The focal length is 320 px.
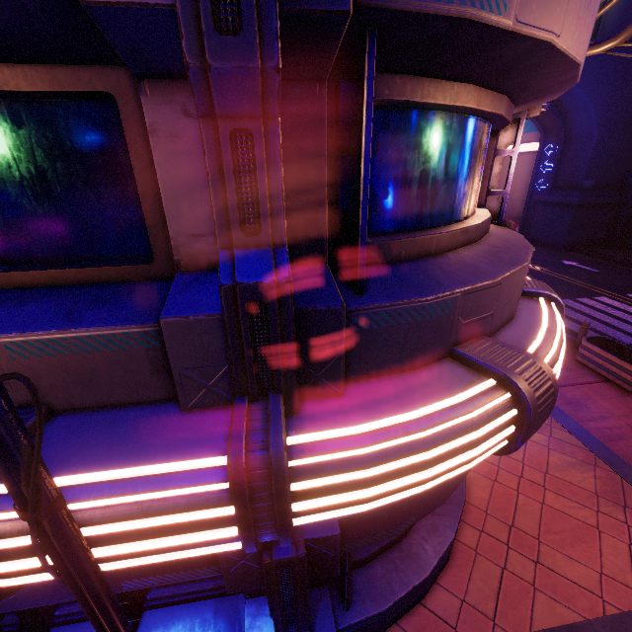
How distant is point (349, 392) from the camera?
247 cm

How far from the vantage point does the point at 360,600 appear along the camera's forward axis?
450 centimetres

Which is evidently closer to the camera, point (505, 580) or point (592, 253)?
point (505, 580)

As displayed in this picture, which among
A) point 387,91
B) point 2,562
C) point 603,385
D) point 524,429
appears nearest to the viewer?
point 2,562

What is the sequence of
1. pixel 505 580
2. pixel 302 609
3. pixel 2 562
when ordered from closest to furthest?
pixel 2 562 → pixel 302 609 → pixel 505 580

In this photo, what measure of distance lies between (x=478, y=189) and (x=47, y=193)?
4356mm

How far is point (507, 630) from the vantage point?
15.5 ft

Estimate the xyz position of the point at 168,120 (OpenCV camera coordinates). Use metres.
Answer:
(-0.95, -1.25, 2.02)

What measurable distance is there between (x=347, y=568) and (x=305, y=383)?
124 inches

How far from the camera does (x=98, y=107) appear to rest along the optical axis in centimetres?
218

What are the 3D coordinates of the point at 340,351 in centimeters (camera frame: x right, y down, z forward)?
(17, 25, 226)

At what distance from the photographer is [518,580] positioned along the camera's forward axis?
17.3 ft

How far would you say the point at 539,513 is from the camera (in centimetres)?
628

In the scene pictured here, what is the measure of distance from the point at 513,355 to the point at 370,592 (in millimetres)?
4196

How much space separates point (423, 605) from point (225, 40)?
7.12m

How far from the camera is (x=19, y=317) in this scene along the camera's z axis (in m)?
2.15

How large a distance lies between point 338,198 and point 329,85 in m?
0.73

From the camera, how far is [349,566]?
3945 millimetres

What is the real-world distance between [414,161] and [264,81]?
1.81 meters

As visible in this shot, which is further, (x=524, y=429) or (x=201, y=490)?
(x=524, y=429)

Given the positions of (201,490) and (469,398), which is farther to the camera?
(469,398)

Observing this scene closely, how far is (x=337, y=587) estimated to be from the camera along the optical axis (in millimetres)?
4566

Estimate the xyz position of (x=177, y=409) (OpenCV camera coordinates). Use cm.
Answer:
(-102, 69, 233)
